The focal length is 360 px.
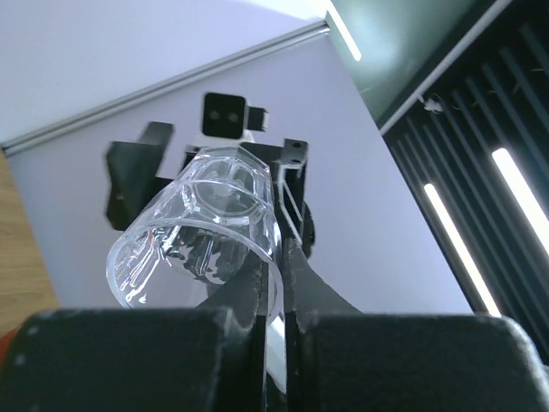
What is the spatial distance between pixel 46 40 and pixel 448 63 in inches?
82.94

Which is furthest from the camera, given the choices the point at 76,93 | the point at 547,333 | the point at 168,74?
the point at 547,333

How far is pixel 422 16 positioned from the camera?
180.8 centimetres

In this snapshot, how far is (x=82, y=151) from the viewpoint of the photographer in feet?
3.115

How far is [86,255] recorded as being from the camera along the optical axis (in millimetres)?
903

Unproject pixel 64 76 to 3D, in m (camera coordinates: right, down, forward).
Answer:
(-0.472, -0.291, 0.796)

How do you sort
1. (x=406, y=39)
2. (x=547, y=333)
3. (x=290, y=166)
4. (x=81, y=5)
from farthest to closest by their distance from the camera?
(x=547, y=333), (x=406, y=39), (x=81, y=5), (x=290, y=166)

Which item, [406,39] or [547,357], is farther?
[547,357]

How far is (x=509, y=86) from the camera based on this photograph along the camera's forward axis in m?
1.845

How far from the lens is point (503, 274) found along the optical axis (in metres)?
2.543

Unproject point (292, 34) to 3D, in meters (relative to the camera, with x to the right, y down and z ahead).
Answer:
(0.050, -0.485, 0.994)

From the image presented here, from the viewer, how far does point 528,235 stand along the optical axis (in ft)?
7.172

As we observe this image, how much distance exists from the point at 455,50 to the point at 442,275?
5.208 ft

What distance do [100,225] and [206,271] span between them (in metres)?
0.863

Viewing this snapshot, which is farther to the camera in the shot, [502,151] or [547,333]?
[547,333]

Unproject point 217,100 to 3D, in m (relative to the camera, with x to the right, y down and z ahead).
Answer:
(-0.052, -0.098, 0.328)

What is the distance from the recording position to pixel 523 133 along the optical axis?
1819 millimetres

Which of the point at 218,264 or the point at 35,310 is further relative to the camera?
the point at 35,310

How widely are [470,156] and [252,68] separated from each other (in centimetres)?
183.6

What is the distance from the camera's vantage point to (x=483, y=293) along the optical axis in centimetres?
273.8

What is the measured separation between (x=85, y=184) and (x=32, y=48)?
0.351 meters

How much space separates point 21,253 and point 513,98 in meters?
2.205

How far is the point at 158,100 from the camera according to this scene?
3.241 ft
